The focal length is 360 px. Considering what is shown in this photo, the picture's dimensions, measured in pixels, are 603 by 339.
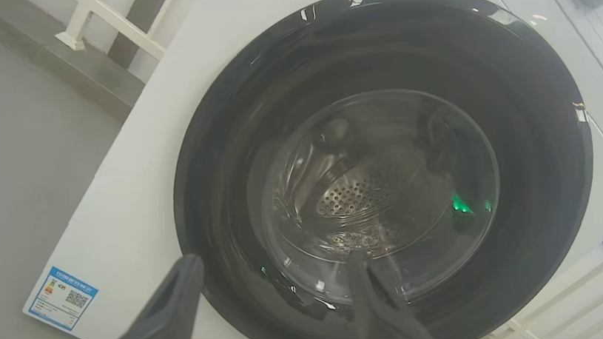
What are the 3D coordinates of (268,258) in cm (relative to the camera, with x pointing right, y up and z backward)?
(-4.3, -11.5, -46.2)

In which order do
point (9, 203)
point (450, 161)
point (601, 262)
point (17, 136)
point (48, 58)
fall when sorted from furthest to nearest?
point (601, 262)
point (48, 58)
point (17, 136)
point (9, 203)
point (450, 161)

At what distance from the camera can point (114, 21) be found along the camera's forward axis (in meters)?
1.031

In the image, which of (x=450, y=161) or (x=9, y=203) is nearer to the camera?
(x=450, y=161)

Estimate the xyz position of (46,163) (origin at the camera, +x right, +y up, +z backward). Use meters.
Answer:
(-0.560, 0.013, -0.771)

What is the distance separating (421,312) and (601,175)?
0.284m

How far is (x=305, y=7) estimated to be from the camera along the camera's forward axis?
34.4 cm

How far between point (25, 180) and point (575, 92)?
89.1 cm

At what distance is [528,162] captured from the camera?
0.415 meters

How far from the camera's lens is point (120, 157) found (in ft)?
1.325

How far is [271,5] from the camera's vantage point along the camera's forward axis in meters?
0.354

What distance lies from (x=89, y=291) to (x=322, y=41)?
0.439 meters

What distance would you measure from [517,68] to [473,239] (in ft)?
0.713

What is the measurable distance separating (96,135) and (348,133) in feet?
2.545

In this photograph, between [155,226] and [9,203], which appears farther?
[9,203]

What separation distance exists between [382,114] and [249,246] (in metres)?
0.221

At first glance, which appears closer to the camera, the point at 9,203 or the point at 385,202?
the point at 385,202

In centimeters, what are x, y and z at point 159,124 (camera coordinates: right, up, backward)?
(-15.4, 4.8, -39.2)

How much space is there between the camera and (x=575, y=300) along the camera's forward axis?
1580mm

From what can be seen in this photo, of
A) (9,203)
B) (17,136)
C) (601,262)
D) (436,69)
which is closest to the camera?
(436,69)

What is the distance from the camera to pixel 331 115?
411 mm

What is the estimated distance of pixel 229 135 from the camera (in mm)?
377

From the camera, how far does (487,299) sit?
0.479m
